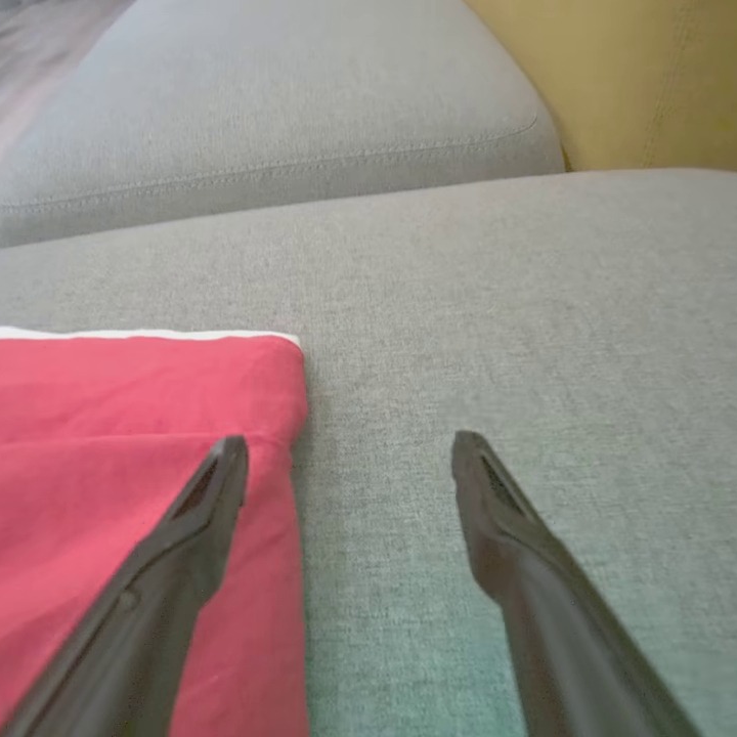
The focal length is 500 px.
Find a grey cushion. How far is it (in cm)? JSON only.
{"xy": [247, 103], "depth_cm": 44.9}
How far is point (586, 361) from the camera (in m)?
0.195
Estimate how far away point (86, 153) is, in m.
0.444
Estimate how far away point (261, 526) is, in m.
0.129
